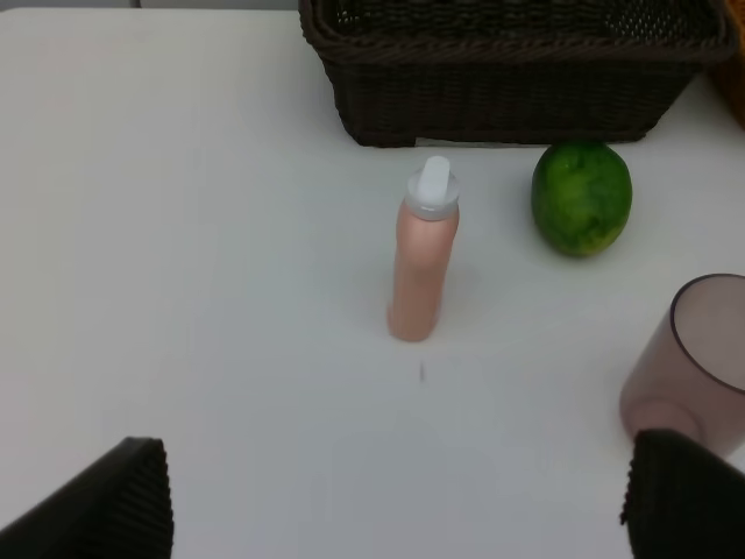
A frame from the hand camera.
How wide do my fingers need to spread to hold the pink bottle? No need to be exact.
1 inch

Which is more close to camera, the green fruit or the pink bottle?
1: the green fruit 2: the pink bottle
2

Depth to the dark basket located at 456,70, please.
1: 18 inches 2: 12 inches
1

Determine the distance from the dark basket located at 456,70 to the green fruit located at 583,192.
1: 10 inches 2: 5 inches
2

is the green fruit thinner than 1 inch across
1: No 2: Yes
1

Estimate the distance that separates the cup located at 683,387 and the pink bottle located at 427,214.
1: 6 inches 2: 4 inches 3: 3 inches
1

